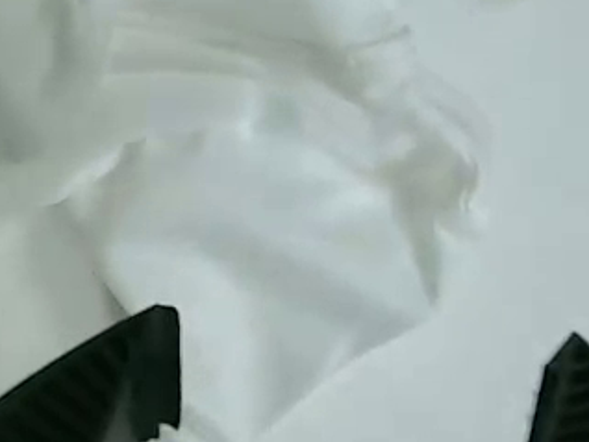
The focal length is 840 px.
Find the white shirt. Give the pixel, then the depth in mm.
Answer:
(243, 143), 208 mm

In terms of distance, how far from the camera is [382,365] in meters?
0.227

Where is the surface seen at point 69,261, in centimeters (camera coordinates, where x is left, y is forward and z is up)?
(5.6, 20.4, -1.0)

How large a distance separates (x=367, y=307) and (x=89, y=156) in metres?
0.082

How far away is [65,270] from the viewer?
20.4 centimetres

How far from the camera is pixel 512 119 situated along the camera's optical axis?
223 mm

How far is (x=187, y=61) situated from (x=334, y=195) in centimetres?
5.0

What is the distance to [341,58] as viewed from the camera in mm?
210

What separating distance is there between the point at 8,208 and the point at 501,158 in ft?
0.411

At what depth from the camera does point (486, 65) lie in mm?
219

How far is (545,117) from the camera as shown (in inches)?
8.85

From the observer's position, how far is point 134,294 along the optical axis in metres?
0.208

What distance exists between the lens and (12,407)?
0.104 metres

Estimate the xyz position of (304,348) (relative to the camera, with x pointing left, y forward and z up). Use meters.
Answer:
(-0.003, 0.221, -0.033)

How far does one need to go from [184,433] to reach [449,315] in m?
0.076
